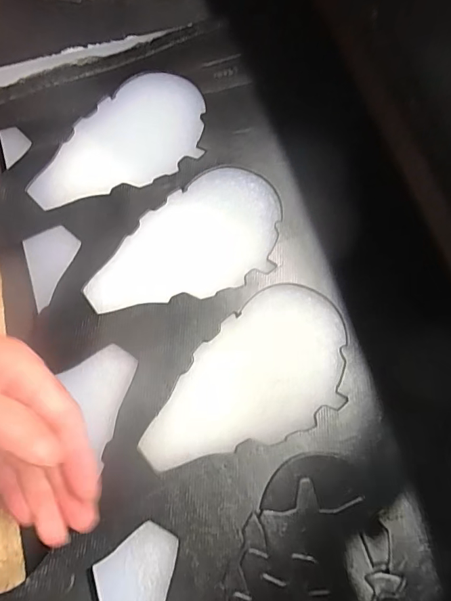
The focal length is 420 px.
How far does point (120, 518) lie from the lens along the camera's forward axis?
11.33 inches

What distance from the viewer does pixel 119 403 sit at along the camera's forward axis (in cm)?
30.5

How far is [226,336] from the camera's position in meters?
0.33

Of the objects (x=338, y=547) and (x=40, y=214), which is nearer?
(x=338, y=547)

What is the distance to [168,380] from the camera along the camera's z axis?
31.3cm

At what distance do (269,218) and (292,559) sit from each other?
249 millimetres

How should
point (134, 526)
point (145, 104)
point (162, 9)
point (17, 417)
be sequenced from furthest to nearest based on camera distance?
point (162, 9) → point (145, 104) → point (134, 526) → point (17, 417)

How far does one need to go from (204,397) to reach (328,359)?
0.10 meters

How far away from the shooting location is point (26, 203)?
0.33 meters

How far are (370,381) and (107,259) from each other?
0.739ft

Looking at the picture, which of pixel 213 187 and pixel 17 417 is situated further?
pixel 213 187

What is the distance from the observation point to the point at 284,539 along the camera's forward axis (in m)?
0.30

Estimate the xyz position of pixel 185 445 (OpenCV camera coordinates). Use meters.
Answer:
(-0.029, 0.101, 0.304)

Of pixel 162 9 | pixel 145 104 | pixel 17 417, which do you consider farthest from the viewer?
pixel 162 9

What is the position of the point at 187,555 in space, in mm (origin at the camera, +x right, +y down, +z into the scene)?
(-25, 167, 287)

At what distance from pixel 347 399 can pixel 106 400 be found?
0.18 metres

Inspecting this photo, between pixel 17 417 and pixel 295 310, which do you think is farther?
pixel 295 310

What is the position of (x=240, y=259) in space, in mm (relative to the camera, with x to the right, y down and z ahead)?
(12, -34, 342)

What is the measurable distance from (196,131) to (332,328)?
206 mm

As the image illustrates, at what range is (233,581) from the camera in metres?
0.29

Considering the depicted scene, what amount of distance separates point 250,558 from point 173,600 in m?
0.06

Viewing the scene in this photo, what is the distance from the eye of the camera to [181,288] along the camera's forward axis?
0.33 m

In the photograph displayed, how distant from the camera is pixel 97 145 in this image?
1.178 ft
